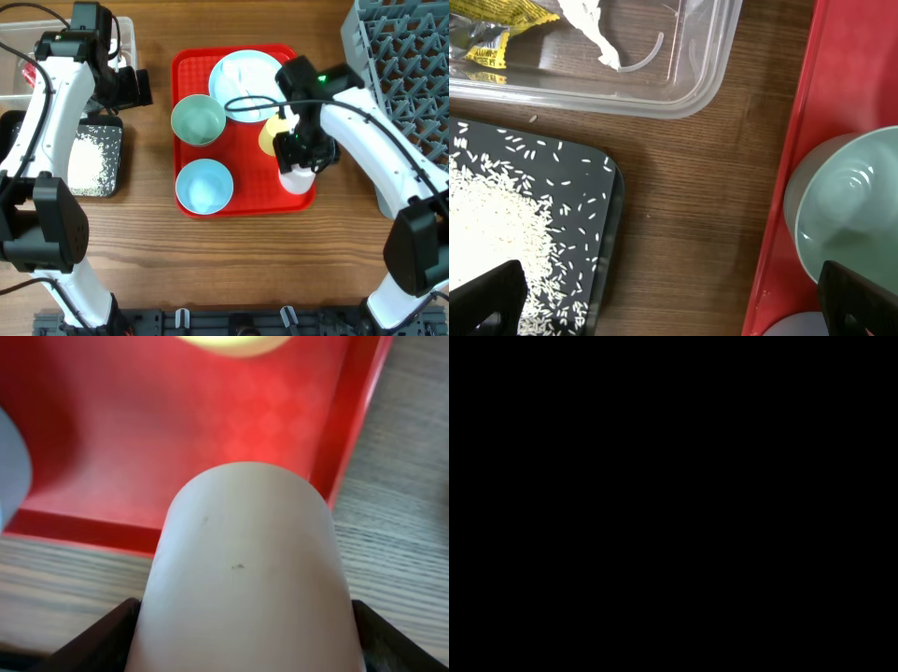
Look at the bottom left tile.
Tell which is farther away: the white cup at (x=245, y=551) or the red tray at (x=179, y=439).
The red tray, by depth.
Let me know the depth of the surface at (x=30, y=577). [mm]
258mm, roughly.
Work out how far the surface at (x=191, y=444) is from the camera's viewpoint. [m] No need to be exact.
Maybe 0.18m.
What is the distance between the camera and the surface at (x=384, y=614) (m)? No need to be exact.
Depth: 0.24m.
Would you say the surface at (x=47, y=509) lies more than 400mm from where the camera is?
No.
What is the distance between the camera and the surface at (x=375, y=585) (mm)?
I'd estimate 227mm.
